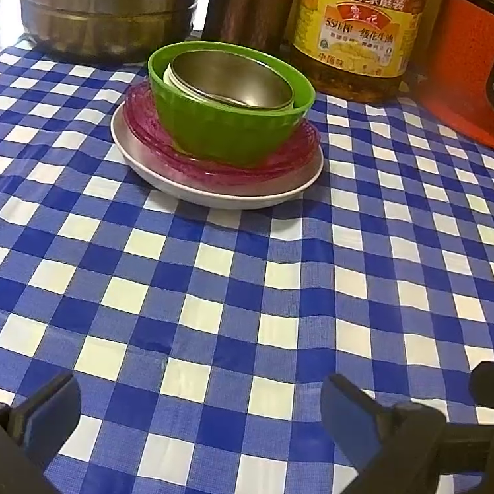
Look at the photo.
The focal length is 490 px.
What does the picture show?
A black gripper reaches over a blue and white checkered tablecloth toward stacked bowls and plates, with a bottle of yellowish liquid and other containers behind them.
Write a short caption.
Stacked dishes on a checkered cloth, seen from a gripper's camera.
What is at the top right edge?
It is a shiny red-orange object, only partly in view.
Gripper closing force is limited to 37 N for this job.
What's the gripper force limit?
The closing force limit is 37 N.
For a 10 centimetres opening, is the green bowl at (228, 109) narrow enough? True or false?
False.
